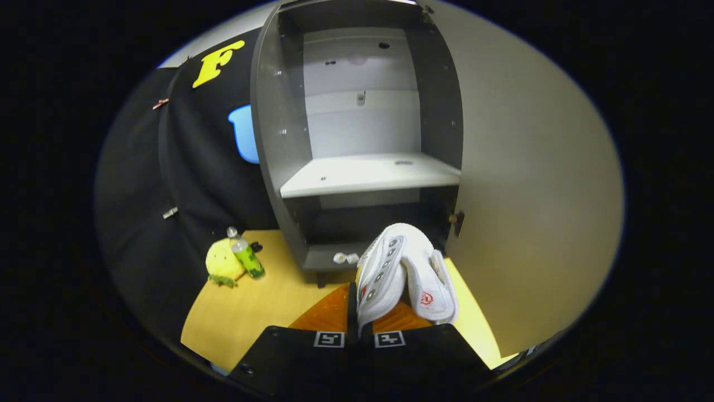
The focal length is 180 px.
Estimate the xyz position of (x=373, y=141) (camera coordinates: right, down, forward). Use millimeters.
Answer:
(34, -231, 517)

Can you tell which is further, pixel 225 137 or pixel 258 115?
pixel 225 137

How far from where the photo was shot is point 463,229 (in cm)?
31.9

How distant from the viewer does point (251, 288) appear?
1.382 ft

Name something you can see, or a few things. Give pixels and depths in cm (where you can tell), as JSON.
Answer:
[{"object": "white shoes", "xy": [404, 273]}, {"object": "open cabinet door", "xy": [530, 184]}, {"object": "green bottle", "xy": [245, 257], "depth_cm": 42.0}]

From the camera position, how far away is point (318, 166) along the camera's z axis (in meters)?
0.429

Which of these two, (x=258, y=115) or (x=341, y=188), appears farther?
(x=341, y=188)

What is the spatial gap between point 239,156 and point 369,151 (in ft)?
1.547

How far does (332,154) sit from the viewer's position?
532 millimetres

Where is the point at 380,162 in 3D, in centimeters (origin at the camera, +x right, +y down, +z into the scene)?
(4.6, -12.9, 43.2)

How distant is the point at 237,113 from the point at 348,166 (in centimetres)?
49.8

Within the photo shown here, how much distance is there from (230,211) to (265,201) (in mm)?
185

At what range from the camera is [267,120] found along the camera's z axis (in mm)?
239

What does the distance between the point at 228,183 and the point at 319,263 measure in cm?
51.6

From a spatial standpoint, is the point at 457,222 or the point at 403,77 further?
the point at 403,77

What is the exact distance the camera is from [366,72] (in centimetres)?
39.6

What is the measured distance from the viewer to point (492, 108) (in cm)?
17.8

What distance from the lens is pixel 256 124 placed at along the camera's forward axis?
216 millimetres
